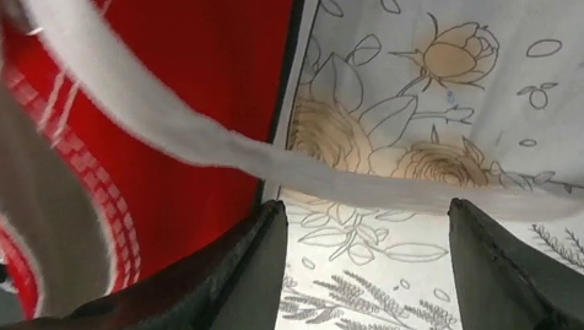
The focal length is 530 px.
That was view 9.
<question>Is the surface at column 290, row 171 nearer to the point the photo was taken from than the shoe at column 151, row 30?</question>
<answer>No</answer>
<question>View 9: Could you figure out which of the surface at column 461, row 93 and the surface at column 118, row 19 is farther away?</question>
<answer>The surface at column 461, row 93</answer>
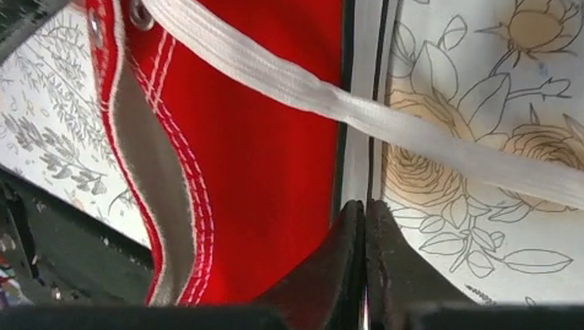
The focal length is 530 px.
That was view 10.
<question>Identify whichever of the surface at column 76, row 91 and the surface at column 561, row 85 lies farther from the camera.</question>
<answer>The surface at column 76, row 91</answer>
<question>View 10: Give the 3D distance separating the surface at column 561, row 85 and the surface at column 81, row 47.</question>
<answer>22.8 cm</answer>
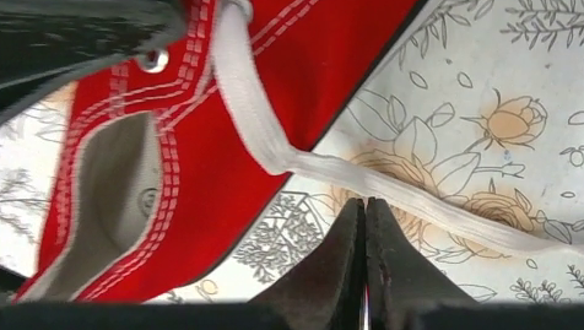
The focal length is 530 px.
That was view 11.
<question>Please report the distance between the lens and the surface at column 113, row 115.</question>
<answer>14.8 cm</answer>
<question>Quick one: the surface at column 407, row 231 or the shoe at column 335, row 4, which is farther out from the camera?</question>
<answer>The surface at column 407, row 231</answer>
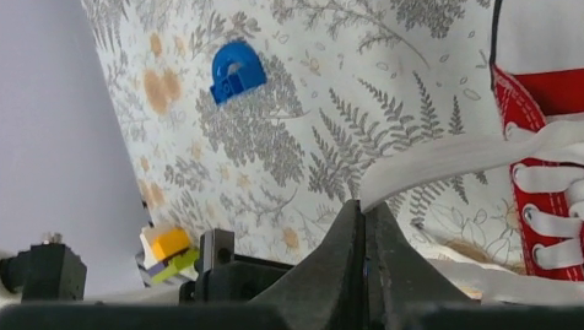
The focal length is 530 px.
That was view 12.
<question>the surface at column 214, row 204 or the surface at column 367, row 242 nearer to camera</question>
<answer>The surface at column 367, row 242</answer>
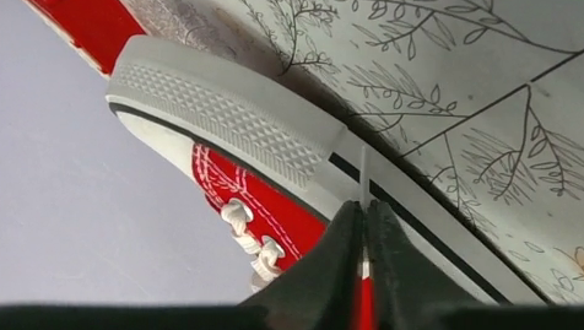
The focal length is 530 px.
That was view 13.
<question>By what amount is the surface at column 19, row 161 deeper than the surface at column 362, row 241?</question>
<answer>68.1 cm</answer>
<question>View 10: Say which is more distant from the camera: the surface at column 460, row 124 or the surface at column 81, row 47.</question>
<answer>The surface at column 81, row 47</answer>
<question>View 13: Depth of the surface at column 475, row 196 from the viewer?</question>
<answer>13.8 cm</answer>
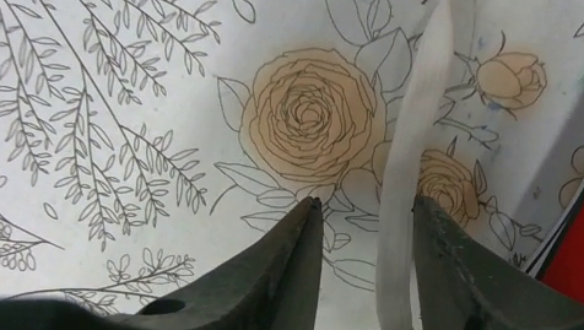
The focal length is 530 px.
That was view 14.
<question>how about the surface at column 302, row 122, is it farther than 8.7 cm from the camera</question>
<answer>Yes</answer>
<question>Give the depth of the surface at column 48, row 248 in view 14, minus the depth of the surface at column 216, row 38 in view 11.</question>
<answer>4.3 cm</answer>
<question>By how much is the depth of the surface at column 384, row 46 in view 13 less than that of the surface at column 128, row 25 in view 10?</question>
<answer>2.6 cm</answer>
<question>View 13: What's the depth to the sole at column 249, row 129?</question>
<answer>15.2 cm</answer>
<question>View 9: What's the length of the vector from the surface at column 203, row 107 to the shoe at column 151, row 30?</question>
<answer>2.0 cm</answer>
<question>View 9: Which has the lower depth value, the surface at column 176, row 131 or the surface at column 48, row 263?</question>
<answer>The surface at column 176, row 131</answer>
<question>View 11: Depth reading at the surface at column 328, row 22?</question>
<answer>14.0 cm</answer>
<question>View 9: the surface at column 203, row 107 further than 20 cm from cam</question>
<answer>No</answer>
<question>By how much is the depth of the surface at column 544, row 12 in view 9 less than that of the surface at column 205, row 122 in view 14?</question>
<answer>3.9 cm</answer>
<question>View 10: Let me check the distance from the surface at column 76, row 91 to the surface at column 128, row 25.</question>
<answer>17.4 cm</answer>
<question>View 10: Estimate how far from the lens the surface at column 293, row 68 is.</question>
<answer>13.4 cm</answer>
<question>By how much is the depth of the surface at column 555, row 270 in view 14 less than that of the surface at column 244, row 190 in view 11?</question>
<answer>5.9 cm</answer>
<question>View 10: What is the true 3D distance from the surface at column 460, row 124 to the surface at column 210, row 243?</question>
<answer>8.1 cm</answer>
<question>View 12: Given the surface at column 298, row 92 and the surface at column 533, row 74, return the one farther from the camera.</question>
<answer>The surface at column 298, row 92</answer>
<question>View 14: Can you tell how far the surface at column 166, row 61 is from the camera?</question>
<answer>15.7 cm</answer>
